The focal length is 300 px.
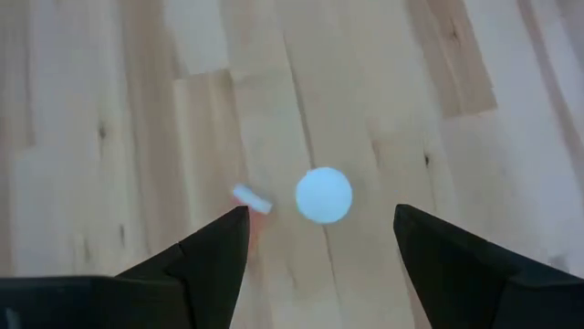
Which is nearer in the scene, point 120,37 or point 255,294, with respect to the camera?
point 255,294

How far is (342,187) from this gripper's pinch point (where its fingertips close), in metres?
0.030

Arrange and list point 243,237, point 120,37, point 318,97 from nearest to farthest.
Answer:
1. point 243,237
2. point 318,97
3. point 120,37

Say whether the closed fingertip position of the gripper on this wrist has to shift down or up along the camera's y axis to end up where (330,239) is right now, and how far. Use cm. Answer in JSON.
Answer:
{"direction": "down", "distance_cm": 2.8}

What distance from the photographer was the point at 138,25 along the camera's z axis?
233 mm

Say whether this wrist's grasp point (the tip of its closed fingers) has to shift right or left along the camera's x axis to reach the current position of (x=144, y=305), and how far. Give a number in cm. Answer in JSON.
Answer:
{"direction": "left", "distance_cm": 3.4}

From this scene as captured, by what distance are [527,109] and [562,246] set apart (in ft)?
0.298

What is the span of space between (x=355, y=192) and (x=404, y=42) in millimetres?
115

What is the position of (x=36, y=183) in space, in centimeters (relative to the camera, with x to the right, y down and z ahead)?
(-19.1, 1.1, 21.7)

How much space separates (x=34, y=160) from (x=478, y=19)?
345 mm

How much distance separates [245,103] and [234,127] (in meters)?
0.020

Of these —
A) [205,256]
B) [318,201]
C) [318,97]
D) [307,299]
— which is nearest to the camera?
[205,256]

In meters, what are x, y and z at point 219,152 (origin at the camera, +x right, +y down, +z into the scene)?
(-0.053, -0.011, 0.210)

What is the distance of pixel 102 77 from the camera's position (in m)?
0.227

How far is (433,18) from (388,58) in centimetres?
4.6

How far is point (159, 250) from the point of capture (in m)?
0.202

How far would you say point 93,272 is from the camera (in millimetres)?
202

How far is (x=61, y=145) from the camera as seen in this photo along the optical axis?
0.220 metres

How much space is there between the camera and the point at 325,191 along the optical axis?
0.438 feet

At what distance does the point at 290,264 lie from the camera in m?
0.194

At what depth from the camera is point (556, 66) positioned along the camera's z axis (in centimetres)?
20.2

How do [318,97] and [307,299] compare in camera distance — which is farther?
[318,97]

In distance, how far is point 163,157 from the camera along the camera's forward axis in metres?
0.213

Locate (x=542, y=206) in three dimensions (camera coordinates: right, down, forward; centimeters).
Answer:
(15.9, 2.5, 18.8)

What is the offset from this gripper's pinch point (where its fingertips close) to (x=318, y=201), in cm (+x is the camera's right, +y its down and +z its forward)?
(0.0, -0.4, 2.4)

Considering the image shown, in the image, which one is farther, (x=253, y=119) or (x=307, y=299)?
(x=253, y=119)

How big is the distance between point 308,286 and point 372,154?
0.318 ft
